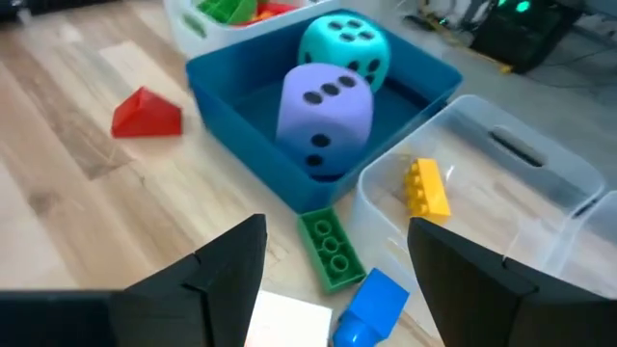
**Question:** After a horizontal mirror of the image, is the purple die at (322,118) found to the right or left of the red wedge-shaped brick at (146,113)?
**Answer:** left

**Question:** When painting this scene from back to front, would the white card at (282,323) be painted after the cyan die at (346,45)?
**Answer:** yes

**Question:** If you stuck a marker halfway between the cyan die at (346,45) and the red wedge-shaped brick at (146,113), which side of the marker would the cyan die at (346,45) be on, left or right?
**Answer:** right

